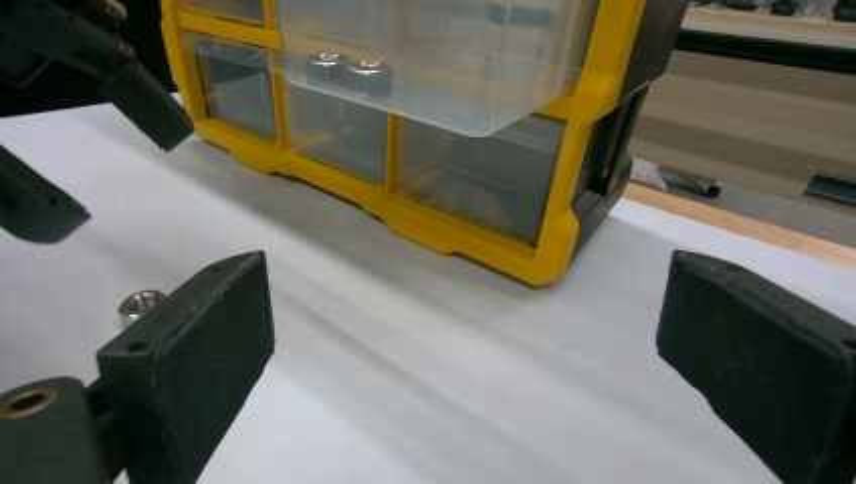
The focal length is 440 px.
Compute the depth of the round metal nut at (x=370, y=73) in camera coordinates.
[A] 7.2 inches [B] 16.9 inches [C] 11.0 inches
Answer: [A]
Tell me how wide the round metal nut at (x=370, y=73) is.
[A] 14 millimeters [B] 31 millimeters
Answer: [A]
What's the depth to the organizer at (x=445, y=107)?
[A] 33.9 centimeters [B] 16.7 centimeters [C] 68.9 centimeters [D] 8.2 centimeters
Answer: [B]
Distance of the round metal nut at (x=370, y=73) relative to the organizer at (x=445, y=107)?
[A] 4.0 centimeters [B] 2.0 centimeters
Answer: [A]
